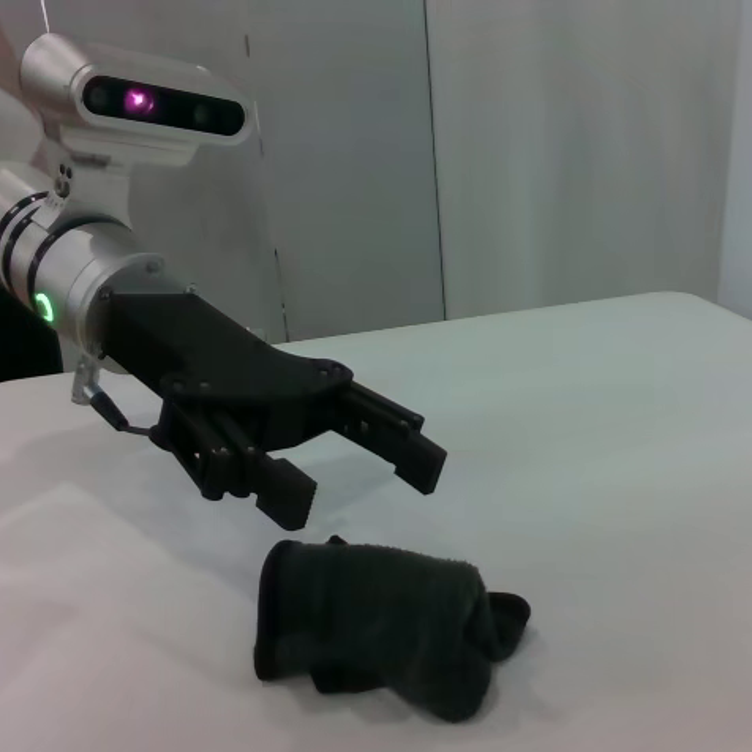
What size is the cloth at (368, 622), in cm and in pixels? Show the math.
Real size ≈ 10.3 cm
Edge pixels: (259, 598), (511, 654)
Size in pixels = √((511 - 259)² + (654 - 598)²) = 258 px
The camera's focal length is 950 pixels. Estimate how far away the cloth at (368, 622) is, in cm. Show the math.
Depth = focal length · real size / size in pixels = 950 · 10.3 / 258 = 37.9 cm
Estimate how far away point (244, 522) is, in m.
0.49
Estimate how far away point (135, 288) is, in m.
0.43
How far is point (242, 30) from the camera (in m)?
1.71
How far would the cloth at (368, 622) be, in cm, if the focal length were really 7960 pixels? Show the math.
Depth = focal length · real size / size in pixels = 7960 · 10.3 / 258 = 317.8 cm
